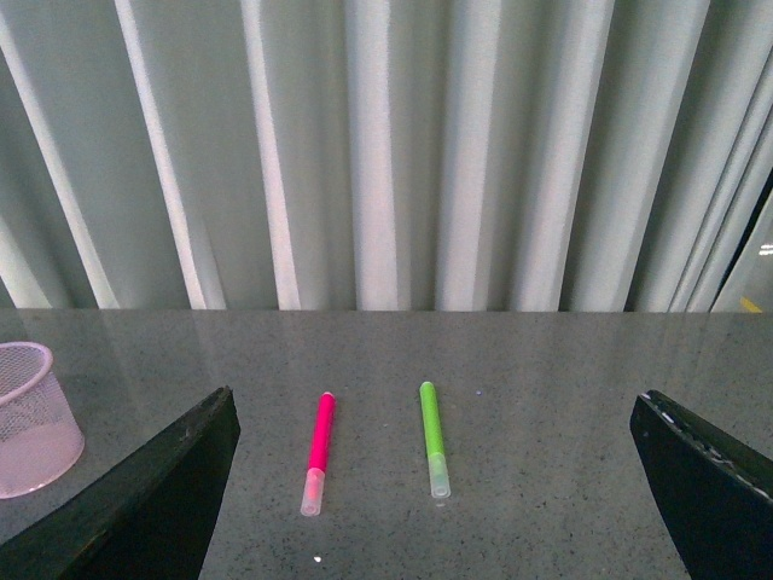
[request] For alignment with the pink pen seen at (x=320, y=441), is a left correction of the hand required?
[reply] Yes.
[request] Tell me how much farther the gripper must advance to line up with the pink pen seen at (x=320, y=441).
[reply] Approximately 23.6 cm.
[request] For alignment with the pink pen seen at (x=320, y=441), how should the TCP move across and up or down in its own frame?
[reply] Left 6.9 cm and down 26.4 cm.
